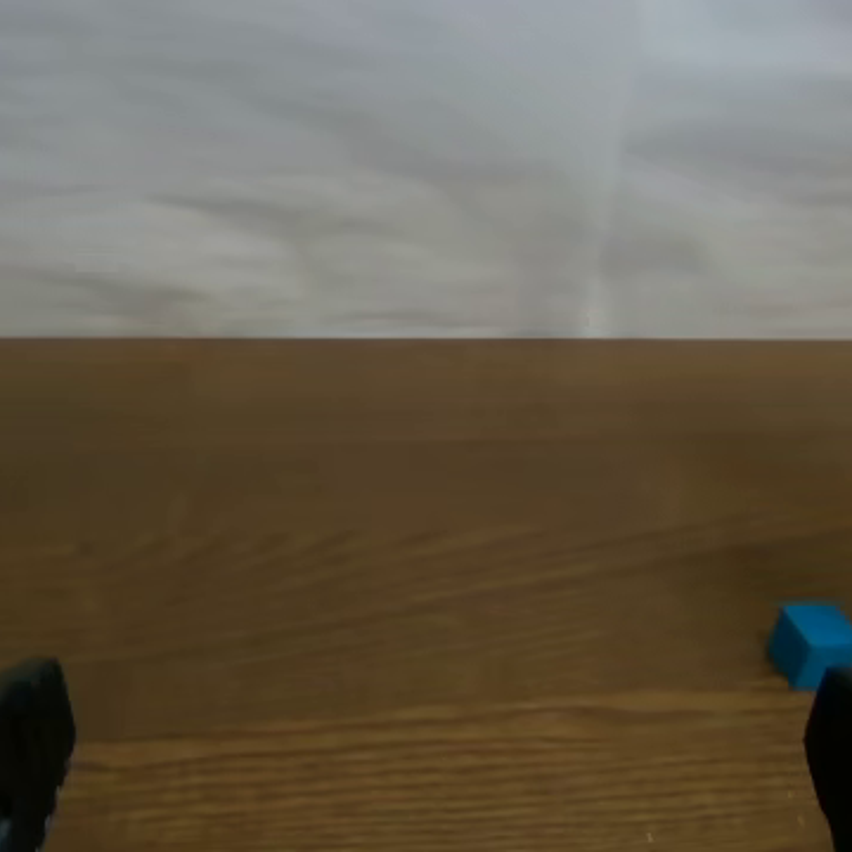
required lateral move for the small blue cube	Right
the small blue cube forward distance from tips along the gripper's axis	7.6 in
